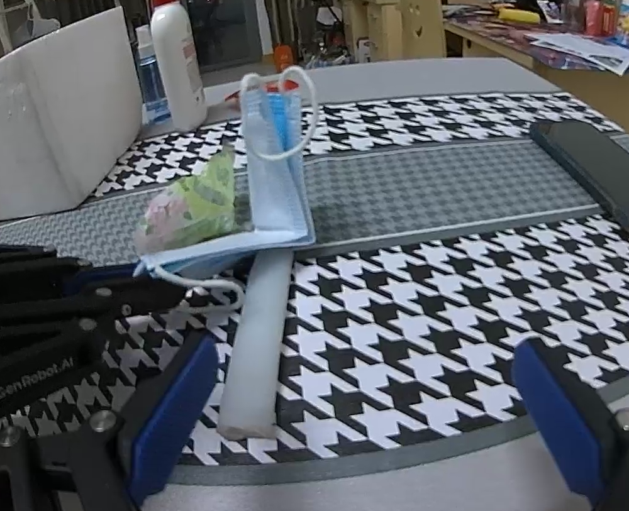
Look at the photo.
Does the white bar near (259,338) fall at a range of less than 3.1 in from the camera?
No
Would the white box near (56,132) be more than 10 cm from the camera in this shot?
Yes
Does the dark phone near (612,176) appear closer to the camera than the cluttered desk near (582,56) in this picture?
Yes
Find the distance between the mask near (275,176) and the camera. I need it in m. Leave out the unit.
0.198
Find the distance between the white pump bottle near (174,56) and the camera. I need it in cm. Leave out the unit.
34.7
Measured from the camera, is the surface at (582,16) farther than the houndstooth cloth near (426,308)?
Yes
